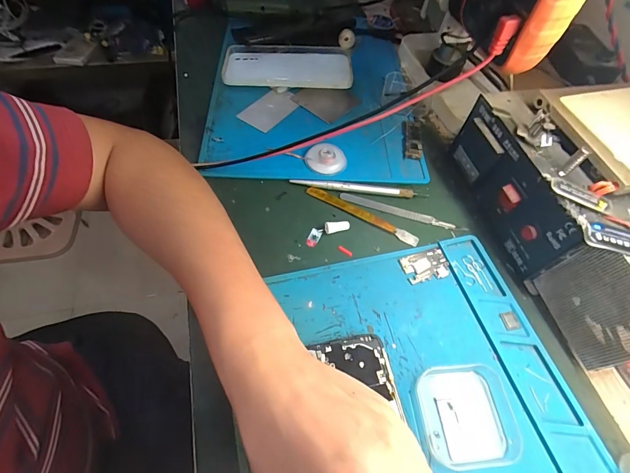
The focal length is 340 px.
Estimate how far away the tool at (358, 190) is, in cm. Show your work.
Edge pixels: (289, 181), (428, 195)
True size across the line of sight ≈ 14.6 cm
Size in the image = sqrt((428 - 289)^2 + (195 - 181)^2) = 140 px
Distance from the camera = focal length * true size / size in the image = 340 * 14.6 / 140 = 35.5 cm
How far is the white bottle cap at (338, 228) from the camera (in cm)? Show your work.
Edge pixels: (324, 228), (350, 226)
True size across the line of sight ≈ 2.5 cm
Size in the image = sqrt((350 - 324)^2 + (228 - 226)^2) = 26 px
Distance from the camera = focal length * true size / size in the image = 340 * 2.5 / 26 = 32.7 cm
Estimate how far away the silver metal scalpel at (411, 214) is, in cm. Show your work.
Edge pixels: (339, 195), (465, 230)
True size across the line of sight ≈ 13.2 cm
Size in the image = sqrt((465 - 339)^2 + (230 - 195)^2) = 131 px
Distance from the camera = focal length * true size / size in the image = 340 * 13.2 / 131 = 34.3 cm
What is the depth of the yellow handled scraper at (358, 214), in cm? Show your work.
Edge pixels: (308, 188), (417, 243)
True size across the line of sight ≈ 12.2 cm
Size in the image = sqrt((417 - 308)^2 + (243 - 188)^2) = 122 px
Distance from the camera = focal length * true size / size in the image = 340 * 12.2 / 122 = 34.0 cm
